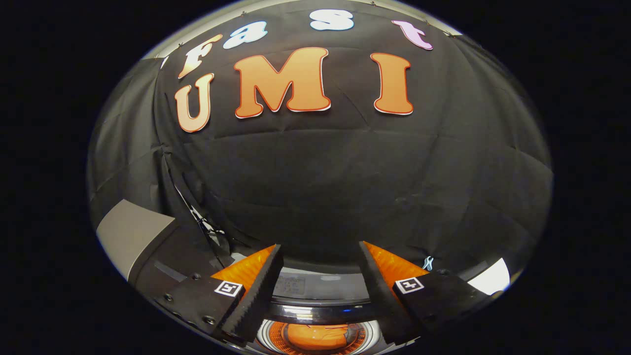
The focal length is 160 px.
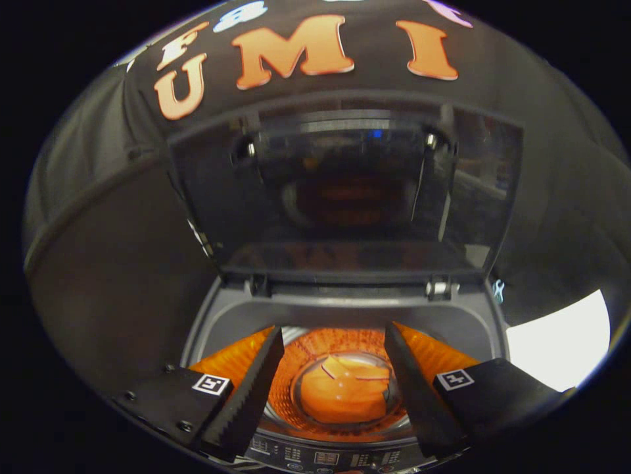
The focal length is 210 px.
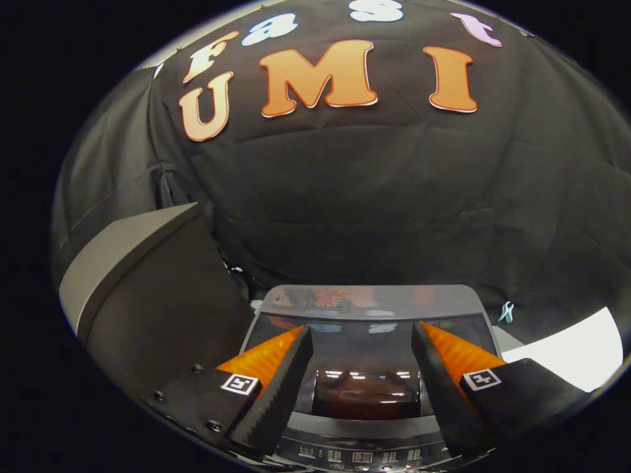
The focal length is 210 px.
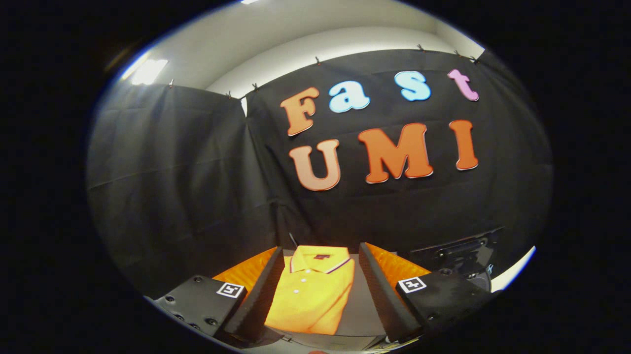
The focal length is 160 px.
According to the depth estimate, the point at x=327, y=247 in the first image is 81.8 cm from the camera.
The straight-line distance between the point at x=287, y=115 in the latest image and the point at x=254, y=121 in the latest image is 26.6 cm.
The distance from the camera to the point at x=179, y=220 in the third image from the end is 26.0 cm.
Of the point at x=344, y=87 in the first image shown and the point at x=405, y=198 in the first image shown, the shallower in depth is the point at x=344, y=87 in the first image shown.
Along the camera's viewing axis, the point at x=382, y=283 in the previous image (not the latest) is 88.1 cm out.
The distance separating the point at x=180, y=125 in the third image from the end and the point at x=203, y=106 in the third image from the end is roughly 14.9 cm.
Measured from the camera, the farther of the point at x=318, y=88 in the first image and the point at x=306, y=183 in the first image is the point at x=306, y=183 in the first image.
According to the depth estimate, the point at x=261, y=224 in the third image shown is 87.2 cm from the camera.
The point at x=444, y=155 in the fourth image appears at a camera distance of 61.9 cm.
